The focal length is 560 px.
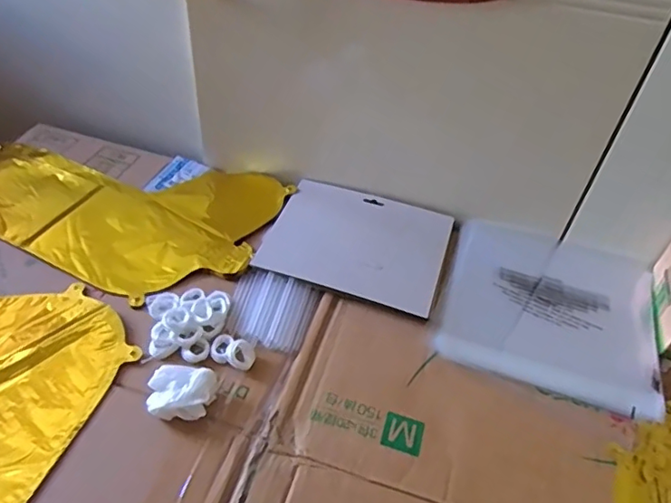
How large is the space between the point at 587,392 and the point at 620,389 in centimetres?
3.3

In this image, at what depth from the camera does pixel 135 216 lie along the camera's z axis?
0.648 m

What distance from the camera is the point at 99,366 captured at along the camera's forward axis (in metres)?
0.503

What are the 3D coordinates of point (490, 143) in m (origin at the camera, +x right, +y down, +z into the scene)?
(0.188, -0.131, 0.689)

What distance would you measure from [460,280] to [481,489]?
224 millimetres

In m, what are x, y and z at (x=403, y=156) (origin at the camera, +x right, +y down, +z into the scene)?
(0.084, -0.117, 0.698)

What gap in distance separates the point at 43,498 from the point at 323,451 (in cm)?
22.0

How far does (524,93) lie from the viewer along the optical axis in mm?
663

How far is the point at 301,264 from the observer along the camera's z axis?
602mm

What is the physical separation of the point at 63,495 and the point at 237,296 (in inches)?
9.12

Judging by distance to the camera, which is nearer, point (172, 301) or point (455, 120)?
point (172, 301)

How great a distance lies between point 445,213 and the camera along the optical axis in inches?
27.76

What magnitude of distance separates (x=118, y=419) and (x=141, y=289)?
149 mm

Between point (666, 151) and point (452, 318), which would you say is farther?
point (666, 151)

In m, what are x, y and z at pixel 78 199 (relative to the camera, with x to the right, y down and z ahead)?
(-0.311, -0.063, 0.668)

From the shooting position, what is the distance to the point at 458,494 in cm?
45.3

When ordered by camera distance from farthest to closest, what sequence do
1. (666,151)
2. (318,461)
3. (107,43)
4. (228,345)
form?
(107,43) → (666,151) → (228,345) → (318,461)

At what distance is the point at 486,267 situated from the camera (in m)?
0.635

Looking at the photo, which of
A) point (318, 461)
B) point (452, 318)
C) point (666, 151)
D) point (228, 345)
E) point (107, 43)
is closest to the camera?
point (318, 461)

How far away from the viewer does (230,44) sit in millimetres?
625

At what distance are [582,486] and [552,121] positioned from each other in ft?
1.324

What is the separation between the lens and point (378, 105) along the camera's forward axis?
0.675 metres

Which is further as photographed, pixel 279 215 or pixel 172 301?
pixel 279 215
